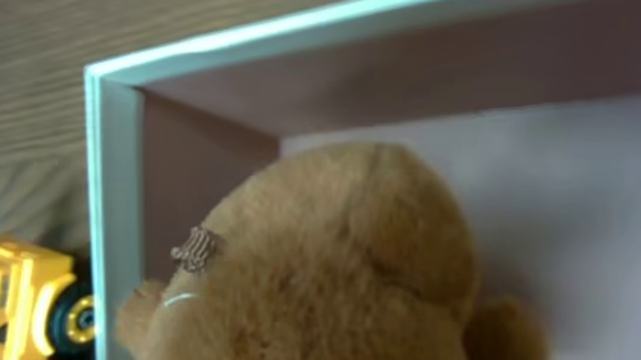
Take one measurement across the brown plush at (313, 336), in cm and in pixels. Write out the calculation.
Real size ≈ 9.0 cm
Opposite edges: (119, 336), (542, 336)
Apparent size = 542 - 119 = 423 px
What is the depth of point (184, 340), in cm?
7.1
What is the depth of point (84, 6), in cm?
24.1
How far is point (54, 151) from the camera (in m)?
0.252
